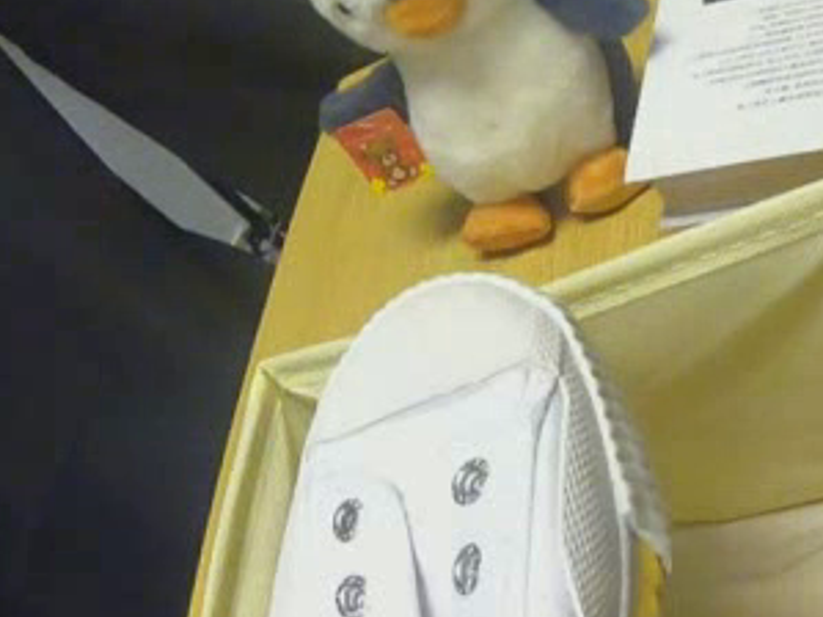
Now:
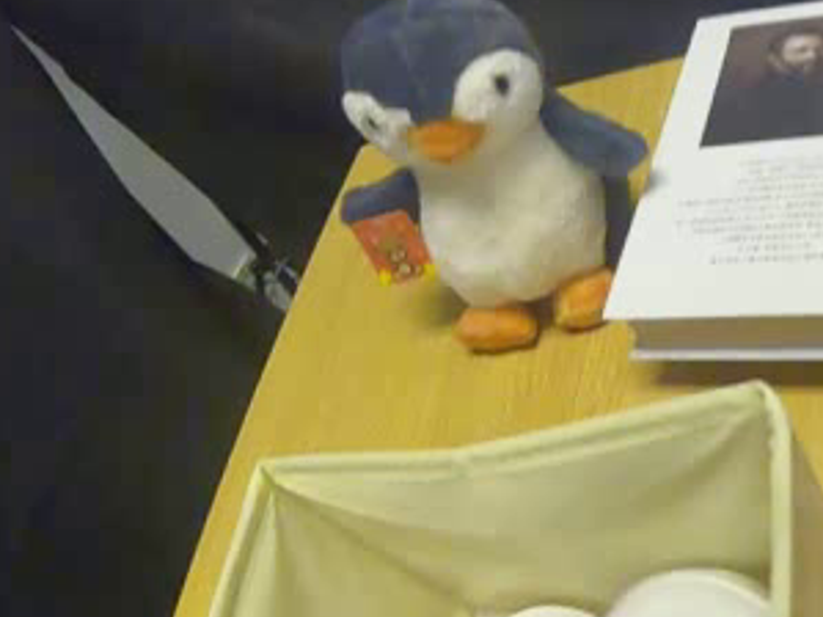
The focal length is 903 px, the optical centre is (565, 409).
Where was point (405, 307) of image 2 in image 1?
[405, 217]
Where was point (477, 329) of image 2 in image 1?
[486, 228]
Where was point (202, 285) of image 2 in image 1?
[191, 251]
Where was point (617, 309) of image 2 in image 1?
[642, 173]
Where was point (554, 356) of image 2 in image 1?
[575, 247]
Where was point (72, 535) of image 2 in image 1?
[89, 525]
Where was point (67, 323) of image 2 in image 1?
[56, 304]
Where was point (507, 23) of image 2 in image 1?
out of view
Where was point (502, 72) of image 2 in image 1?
out of view
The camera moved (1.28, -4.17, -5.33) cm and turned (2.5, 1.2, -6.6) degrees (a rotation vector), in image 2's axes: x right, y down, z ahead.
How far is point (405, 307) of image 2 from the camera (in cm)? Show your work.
In image 1: (405, 217)
Lens distortion: too large to triangulate
Estimated depth ~ 63.4 cm
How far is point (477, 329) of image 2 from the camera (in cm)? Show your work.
In image 1: (486, 228)
Lens distortion: too large to triangulate
Estimated depth ~ 55.6 cm
